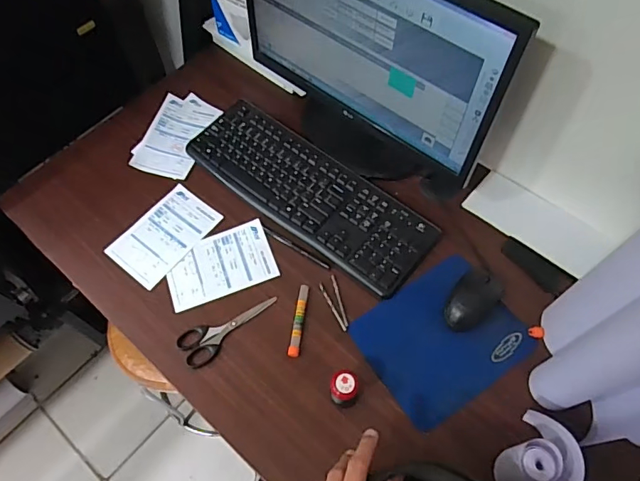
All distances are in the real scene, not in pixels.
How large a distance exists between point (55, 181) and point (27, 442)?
0.939m

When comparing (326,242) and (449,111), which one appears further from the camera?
(326,242)

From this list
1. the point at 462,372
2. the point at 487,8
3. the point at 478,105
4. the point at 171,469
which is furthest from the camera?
the point at 171,469

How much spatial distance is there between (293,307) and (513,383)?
0.321 m

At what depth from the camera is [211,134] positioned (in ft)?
2.771

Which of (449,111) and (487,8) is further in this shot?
(449,111)

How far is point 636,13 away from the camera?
2.096 feet

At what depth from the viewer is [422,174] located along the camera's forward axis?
2.720 feet

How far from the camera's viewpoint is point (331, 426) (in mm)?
632

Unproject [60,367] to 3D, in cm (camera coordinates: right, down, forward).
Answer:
(-76.6, 37.5, 141.9)

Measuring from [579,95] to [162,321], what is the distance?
0.645 meters

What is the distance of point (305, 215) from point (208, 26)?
457mm

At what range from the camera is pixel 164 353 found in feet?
2.210

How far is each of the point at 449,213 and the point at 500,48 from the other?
317 millimetres

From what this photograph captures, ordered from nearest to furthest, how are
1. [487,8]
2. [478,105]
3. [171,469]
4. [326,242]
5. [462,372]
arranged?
[487,8] < [478,105] < [462,372] < [326,242] < [171,469]

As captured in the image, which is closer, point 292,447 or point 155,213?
point 292,447

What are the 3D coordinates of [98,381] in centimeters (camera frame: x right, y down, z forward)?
(-65.4, 41.5, 141.6)

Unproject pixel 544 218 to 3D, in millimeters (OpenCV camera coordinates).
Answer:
(359, -36, 768)

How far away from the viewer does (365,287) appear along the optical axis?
712 millimetres

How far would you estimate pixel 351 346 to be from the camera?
0.677m

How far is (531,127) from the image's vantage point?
0.706 meters

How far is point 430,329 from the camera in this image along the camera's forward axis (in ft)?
2.226

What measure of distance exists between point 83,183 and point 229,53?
1.313ft
